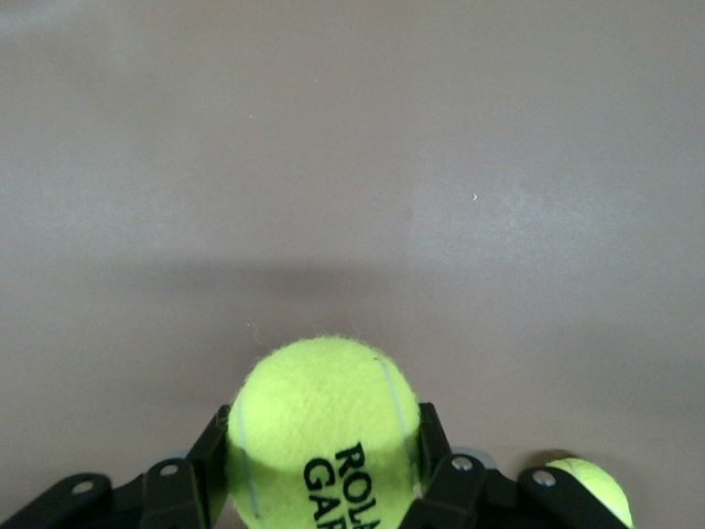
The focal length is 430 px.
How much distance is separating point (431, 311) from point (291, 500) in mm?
259

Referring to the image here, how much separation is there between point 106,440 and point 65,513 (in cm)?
36.3

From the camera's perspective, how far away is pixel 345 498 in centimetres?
11.3

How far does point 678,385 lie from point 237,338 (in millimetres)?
366

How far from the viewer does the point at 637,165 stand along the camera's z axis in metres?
0.334

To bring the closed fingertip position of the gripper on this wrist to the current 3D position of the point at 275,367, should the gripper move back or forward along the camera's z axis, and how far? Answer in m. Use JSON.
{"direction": "back", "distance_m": 0.033}

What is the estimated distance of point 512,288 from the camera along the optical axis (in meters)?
0.349

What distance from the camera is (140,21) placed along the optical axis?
0.379 metres

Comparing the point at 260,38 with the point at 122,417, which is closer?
the point at 260,38

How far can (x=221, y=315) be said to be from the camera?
380 millimetres

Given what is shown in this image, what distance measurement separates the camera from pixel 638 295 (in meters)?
0.338

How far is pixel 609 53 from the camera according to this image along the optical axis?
33.3cm

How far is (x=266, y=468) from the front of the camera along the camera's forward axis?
0.379 ft

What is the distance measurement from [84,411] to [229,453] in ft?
1.158

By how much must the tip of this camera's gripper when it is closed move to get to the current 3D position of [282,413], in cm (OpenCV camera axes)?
(-0.9, -1.9, -4.5)

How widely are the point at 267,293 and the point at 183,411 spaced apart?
13.5 cm

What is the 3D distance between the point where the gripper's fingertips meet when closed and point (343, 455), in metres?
0.052

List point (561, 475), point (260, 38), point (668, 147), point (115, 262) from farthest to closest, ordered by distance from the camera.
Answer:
point (115, 262) → point (260, 38) → point (668, 147) → point (561, 475)

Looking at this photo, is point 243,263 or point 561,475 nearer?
point 561,475

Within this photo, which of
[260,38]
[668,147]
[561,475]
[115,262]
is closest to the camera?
[561,475]

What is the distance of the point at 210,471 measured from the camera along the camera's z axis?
121 millimetres

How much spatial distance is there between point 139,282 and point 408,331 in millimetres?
247

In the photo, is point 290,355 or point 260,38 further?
point 260,38

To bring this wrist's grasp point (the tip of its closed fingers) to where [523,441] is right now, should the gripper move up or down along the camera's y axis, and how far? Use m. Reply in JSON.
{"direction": "down", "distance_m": 0.086}

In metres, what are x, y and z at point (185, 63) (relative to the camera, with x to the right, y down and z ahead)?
(-0.150, -0.180, 0.375)

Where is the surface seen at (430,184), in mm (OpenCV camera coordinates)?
(62, -68, 354)

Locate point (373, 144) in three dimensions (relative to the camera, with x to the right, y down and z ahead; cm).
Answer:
(1.6, -10.2, 35.8)
